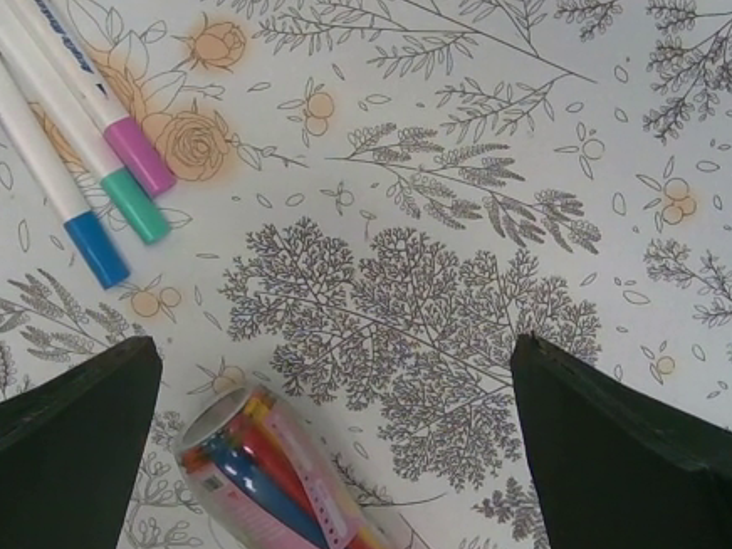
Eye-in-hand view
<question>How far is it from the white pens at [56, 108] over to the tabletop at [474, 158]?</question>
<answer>158 millimeters</answer>
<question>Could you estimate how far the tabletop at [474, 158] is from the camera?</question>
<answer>256 millimeters</answer>
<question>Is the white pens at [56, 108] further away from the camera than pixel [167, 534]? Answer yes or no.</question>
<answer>no</answer>
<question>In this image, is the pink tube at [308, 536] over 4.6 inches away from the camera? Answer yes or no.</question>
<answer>yes</answer>
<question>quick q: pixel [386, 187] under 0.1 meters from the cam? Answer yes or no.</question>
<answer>no</answer>
